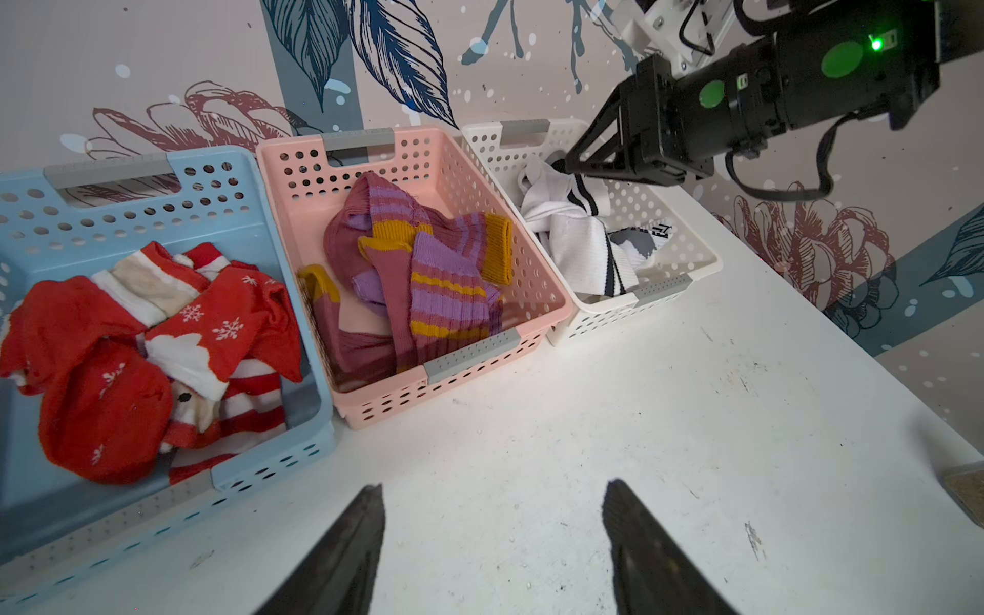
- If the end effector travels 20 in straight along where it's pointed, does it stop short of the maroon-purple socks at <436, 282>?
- no
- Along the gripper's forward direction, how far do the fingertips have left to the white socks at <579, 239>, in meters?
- approximately 0.281 m
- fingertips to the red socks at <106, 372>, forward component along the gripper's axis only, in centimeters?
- approximately 14.6 cm
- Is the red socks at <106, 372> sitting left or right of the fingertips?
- left
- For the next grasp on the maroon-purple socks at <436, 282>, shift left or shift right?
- left
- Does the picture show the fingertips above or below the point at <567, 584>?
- above
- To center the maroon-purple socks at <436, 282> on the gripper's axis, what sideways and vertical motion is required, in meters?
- 0.051 m left; 0.049 m down
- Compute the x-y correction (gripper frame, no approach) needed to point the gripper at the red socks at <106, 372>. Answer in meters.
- 0.288 m left; 0.074 m down
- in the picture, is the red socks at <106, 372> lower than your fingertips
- no
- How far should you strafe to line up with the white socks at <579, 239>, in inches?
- 3.6 in right
